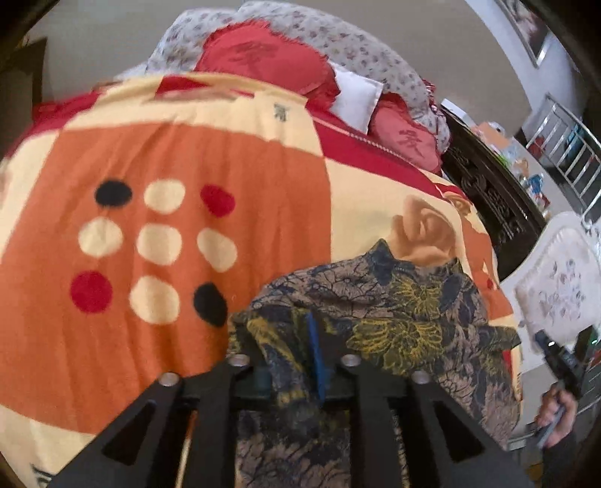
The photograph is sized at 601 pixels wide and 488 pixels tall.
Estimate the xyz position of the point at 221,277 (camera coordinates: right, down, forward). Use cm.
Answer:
(-4.6, 1.5, 15.0)

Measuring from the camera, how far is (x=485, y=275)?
0.352 metres

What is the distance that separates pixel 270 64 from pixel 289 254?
552 mm

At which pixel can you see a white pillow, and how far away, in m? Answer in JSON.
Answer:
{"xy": [357, 100], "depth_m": 0.589}

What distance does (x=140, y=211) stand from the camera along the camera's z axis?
14.0 cm

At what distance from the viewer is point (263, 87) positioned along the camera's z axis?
31.8 cm

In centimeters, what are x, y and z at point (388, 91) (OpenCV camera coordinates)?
(38.5, -64.7, 66.7)

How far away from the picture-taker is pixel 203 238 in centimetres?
15.2

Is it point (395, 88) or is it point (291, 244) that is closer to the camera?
point (291, 244)

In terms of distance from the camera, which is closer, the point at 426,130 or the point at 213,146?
the point at 213,146

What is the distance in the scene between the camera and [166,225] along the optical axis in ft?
0.473

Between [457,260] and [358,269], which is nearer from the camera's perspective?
[358,269]

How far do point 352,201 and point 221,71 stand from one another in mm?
523

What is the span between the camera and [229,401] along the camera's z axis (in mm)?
62

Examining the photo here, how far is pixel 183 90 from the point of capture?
0.237 metres

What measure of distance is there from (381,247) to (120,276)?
0.222m

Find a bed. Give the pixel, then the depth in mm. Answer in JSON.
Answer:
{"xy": [158, 338], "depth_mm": 112}

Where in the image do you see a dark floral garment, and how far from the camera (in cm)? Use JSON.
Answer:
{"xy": [394, 312], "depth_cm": 19.7}

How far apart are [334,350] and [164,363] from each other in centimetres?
9.4

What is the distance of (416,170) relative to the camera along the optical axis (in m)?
0.385
